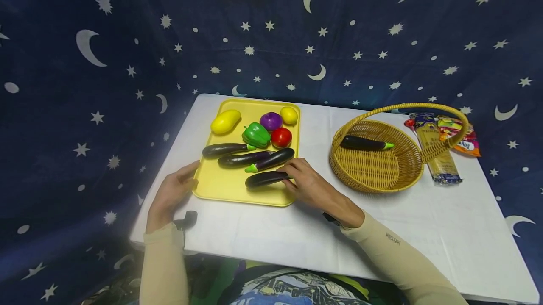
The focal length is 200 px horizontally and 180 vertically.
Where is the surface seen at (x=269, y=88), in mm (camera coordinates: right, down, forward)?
(-1, -278, 774)

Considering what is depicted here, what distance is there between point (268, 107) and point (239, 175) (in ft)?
1.021

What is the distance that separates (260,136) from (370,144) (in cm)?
35.4

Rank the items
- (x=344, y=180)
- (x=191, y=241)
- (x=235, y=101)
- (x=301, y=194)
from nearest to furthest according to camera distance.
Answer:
(x=301, y=194) < (x=191, y=241) < (x=344, y=180) < (x=235, y=101)

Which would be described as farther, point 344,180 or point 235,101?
point 235,101

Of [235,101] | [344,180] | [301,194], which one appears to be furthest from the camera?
[235,101]

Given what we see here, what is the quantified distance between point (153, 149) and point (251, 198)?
32.0 centimetres

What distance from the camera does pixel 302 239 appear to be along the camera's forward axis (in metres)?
0.510

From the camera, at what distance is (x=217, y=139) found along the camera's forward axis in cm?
68.3

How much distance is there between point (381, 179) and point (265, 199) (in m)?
0.358

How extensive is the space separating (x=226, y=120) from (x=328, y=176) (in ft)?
1.267

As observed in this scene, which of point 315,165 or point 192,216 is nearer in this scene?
point 192,216

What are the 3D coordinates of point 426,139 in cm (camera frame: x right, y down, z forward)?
(52.3, -4.9, 66.0)

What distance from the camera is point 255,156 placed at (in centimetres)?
60.9

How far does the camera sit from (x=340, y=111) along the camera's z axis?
0.763 m

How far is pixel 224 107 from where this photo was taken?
0.742m

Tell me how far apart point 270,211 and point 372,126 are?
444 millimetres

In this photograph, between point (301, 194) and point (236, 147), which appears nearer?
point (301, 194)

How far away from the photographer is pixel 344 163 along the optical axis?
2.075 feet

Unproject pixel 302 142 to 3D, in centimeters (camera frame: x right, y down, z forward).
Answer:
(11.0, -3.9, 67.3)

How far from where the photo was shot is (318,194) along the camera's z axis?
1.323ft

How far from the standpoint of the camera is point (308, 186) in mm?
409

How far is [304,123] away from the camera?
0.716m
